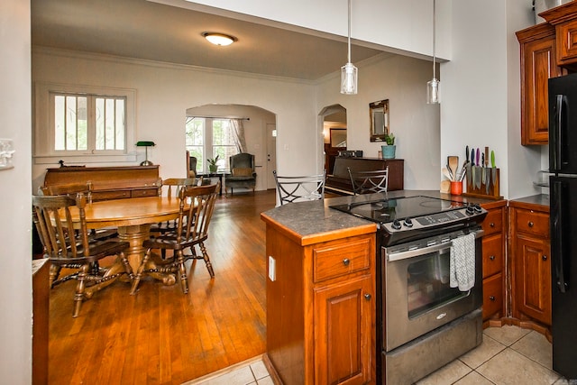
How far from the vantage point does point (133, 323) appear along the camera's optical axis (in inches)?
87.2

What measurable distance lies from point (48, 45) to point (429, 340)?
605 cm

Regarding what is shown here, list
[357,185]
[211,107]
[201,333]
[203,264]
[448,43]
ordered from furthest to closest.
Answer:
[211,107], [357,185], [203,264], [448,43], [201,333]

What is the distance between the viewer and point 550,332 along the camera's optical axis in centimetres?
199

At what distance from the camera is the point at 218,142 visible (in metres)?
9.48

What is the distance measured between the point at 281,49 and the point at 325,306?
4.28 meters

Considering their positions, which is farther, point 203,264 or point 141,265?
point 203,264

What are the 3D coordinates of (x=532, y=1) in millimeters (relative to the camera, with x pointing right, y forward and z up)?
(1911, 2371, 1498)

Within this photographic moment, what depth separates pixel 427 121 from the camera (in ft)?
13.8

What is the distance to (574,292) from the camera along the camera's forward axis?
1.58 metres

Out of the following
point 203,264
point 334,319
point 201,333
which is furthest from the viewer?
point 203,264

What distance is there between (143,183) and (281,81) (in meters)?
3.49

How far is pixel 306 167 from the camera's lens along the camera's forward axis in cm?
685

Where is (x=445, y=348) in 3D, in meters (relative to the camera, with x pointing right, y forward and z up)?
(0.91, 1.74, -0.90)

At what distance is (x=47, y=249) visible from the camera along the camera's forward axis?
2346mm

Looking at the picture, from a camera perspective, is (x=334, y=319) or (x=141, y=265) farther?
(x=141, y=265)

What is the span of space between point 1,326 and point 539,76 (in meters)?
3.25

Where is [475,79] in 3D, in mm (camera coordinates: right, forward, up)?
(1536, 2484, 925)

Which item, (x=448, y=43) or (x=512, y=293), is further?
(x=448, y=43)

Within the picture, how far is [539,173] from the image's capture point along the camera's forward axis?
8.34 ft

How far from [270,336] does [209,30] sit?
380cm

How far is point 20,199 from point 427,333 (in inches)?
78.9

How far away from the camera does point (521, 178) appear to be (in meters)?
2.39
